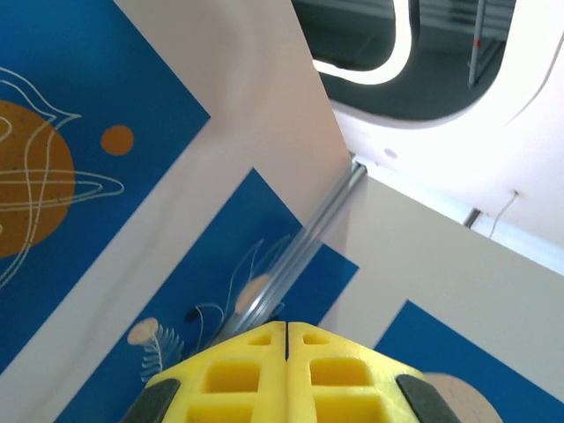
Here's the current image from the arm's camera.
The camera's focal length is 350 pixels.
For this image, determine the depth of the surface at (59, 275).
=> Looks like 392 millimeters.
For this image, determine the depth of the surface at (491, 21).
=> Looks like 1758 millimeters.
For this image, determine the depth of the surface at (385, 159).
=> Looks like 3127 millimeters.
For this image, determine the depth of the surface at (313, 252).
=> Looks like 766 millimeters.
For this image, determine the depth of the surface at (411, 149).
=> Looks like 2730 millimeters.
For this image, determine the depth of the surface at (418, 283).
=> Looks like 670 millimeters.
